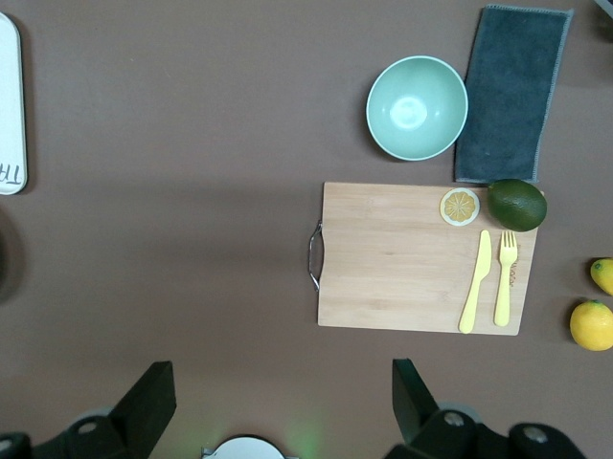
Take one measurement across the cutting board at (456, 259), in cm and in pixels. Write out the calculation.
Actual size ≈ 32.4 cm
Edges: (324, 253), (531, 263)
Size in pixels = √((531 − 324)² + (263 − 253)²) = 207 px
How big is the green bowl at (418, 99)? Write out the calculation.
Actual size ≈ 13.5 cm
Edges: (380, 146), (455, 71)
Size in pixels = √((455 − 380)² + (146 − 71)²) = 106 px
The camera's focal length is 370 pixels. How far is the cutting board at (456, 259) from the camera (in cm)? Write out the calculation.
Depth = focal length × actual size / size in pixels = 370 × 32.4 / 207 = 57.9 cm
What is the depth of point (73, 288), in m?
0.625
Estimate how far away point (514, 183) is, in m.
0.507
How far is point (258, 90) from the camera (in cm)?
54.1
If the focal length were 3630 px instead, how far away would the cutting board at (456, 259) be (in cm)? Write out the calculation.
Depth = focal length × actual size / size in pixels = 3630 × 32.4 / 207 = 568.2 cm
